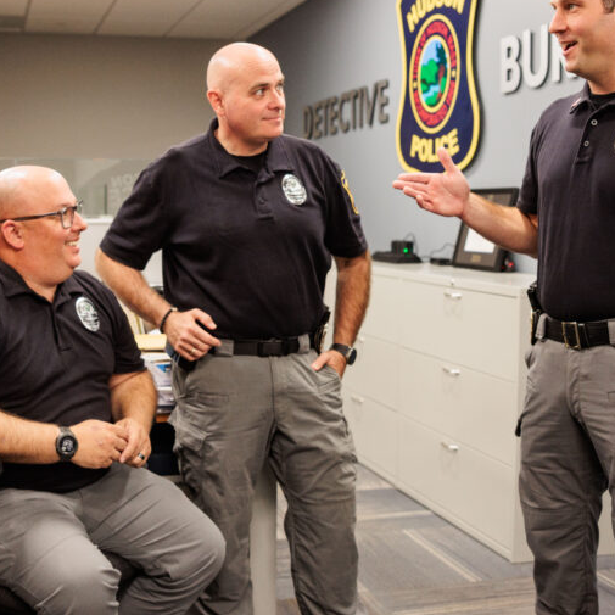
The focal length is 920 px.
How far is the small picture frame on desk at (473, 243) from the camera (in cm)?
390.2
